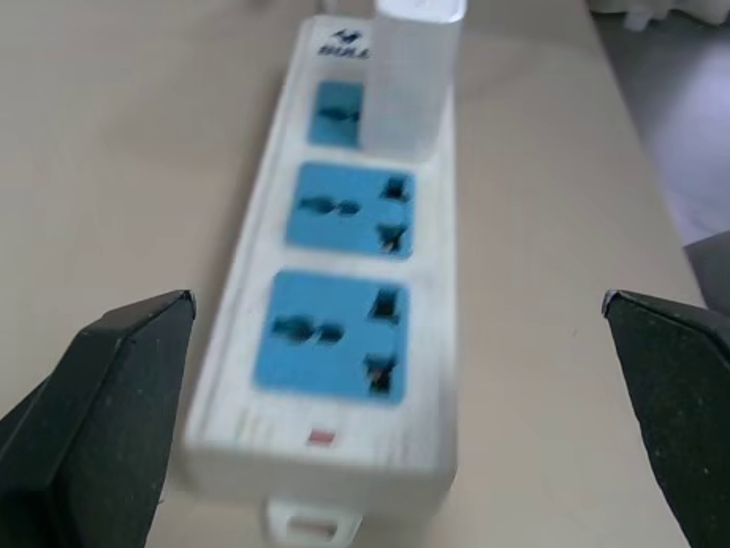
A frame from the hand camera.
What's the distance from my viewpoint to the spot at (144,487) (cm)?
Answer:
About 8 centimetres from the camera.
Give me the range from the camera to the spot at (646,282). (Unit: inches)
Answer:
8 inches.
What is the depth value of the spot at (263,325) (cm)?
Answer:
Estimated at 14 centimetres.
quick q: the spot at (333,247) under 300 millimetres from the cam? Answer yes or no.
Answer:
Yes.
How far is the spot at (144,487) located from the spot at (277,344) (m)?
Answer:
That's roughly 0.07 metres.
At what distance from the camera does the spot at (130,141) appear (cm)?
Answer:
The camera is 22 centimetres from the spot at (130,141).
